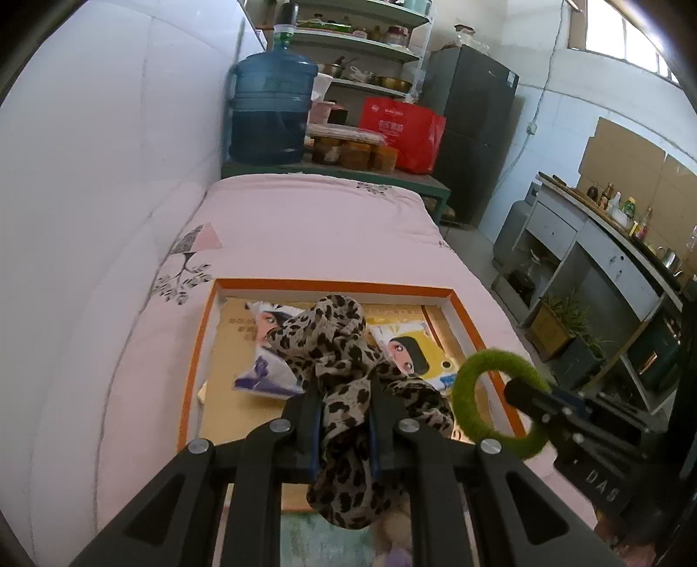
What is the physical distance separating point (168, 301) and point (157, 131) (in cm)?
25.3

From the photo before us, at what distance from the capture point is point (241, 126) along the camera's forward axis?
0.666m

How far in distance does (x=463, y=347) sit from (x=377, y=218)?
0.337m

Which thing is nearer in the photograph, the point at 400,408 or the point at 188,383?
the point at 400,408

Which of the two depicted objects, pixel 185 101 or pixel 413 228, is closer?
pixel 185 101

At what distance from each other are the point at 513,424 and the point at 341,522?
221 mm

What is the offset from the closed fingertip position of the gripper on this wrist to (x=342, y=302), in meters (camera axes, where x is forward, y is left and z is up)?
(0.002, 0.001, 0.036)

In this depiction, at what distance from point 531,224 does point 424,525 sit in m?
1.498

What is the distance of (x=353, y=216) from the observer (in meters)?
0.519

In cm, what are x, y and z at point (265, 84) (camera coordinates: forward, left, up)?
(57.5, 24.1, 65.8)

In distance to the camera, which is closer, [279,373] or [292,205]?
[279,373]

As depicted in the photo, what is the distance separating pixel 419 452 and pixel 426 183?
3.228 ft

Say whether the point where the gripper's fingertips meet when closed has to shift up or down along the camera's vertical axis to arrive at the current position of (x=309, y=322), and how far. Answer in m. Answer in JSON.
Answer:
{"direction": "up", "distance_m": 0.026}

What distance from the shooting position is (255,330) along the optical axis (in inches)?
10.50

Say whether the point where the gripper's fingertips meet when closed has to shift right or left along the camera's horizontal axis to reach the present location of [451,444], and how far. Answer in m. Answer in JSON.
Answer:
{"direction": "right", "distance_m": 0.034}

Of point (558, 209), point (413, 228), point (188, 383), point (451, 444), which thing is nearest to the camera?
point (451, 444)

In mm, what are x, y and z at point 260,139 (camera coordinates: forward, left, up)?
(706, 272, 525)

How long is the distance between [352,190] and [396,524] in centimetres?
63.5

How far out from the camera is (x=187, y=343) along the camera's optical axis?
0.793 feet

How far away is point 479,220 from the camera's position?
2.116m

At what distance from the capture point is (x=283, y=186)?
568mm

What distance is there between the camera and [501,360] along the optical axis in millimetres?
149

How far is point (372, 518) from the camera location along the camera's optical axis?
0.072m

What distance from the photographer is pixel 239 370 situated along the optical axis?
22.9cm

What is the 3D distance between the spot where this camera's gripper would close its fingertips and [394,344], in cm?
14.9

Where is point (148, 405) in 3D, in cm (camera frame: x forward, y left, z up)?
(18.4, 18.1, -9.3)

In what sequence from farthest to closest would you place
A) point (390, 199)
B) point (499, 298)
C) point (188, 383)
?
point (499, 298) > point (390, 199) > point (188, 383)
